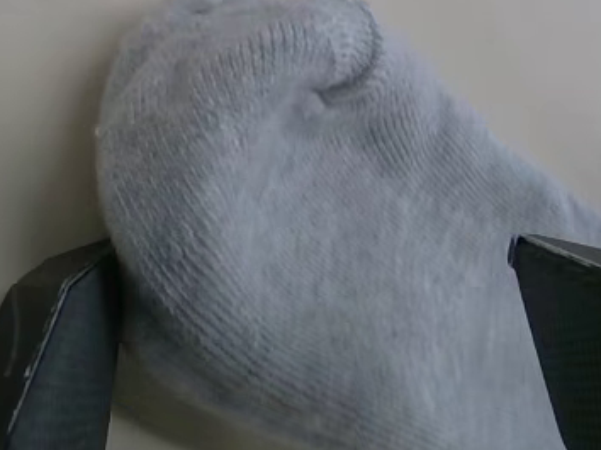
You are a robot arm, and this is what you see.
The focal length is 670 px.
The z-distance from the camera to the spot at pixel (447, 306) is 128 mm.
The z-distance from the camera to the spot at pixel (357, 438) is 98 mm.
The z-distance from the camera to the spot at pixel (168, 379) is 87 mm.
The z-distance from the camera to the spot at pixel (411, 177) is 130 mm.
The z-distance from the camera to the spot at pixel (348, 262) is 112 mm.
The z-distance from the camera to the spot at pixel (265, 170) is 95 mm.
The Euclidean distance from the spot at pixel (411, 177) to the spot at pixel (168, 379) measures 65 mm.
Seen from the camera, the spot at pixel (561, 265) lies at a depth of 90 mm.
